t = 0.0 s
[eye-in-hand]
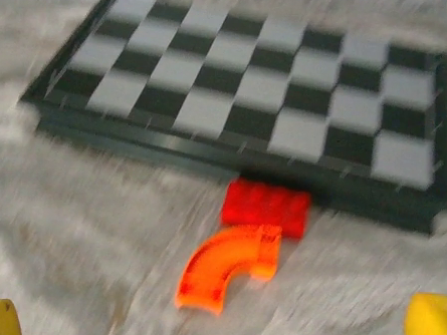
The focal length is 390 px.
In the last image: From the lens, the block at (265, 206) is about 0.301 meters away.
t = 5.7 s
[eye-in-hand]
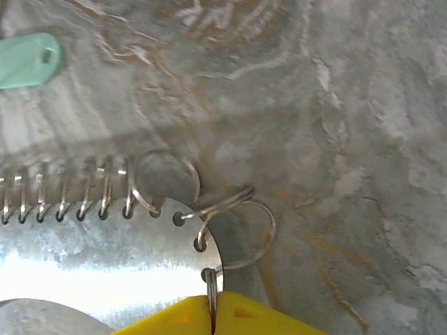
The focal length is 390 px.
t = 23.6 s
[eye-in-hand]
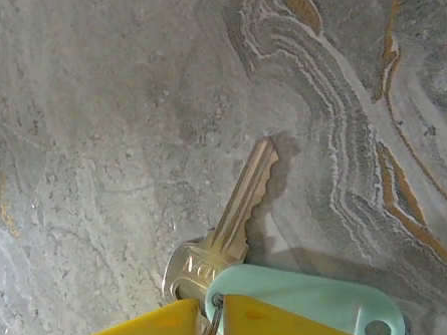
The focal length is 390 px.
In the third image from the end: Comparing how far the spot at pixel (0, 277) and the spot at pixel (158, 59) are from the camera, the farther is the spot at pixel (158, 59).
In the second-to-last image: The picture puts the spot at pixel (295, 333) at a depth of 0.072 meters.
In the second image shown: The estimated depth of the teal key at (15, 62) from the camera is 0.161 meters.
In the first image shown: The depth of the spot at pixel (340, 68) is 0.358 meters.
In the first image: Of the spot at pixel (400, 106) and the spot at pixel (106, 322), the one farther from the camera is the spot at pixel (400, 106).
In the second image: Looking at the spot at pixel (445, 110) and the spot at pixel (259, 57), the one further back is the spot at pixel (259, 57).
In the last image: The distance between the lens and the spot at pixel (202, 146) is 0.104 meters.
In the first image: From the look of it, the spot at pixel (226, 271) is 0.278 meters from the camera.
